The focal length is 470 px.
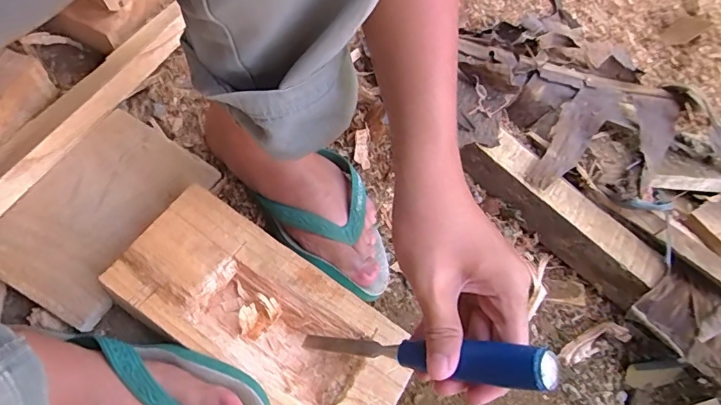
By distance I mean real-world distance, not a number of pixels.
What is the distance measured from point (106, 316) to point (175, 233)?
100 millimetres

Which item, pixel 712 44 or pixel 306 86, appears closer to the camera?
pixel 306 86

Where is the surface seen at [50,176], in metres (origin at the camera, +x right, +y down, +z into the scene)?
(-0.296, -0.025, 0.445)

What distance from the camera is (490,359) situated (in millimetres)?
270

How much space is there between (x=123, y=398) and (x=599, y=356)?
0.45 m

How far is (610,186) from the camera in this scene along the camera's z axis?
50.6 centimetres

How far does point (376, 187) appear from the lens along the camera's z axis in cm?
52.6

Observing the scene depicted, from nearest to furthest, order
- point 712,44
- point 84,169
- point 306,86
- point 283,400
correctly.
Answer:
point 306,86 → point 283,400 → point 84,169 → point 712,44

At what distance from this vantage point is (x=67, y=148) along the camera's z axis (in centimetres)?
46.3

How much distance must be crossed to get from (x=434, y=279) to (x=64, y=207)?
362 mm

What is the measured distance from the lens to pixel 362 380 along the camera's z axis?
1.266ft

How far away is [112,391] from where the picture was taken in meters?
0.33

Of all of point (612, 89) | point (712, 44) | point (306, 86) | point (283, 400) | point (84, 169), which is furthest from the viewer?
point (712, 44)

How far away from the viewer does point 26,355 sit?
26.3 cm

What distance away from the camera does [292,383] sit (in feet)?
1.27

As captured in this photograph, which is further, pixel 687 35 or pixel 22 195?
pixel 687 35

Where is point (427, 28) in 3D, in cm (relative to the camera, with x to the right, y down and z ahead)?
(4.1, -10.6, 28.4)

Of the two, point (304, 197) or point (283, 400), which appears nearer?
point (283, 400)

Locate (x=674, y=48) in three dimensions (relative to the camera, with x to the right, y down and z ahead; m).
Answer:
(0.430, -0.212, 0.640)

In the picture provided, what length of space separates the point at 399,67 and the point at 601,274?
0.36 meters

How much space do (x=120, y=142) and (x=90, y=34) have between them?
156mm

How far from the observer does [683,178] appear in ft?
1.71

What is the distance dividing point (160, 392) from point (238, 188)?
0.22 meters
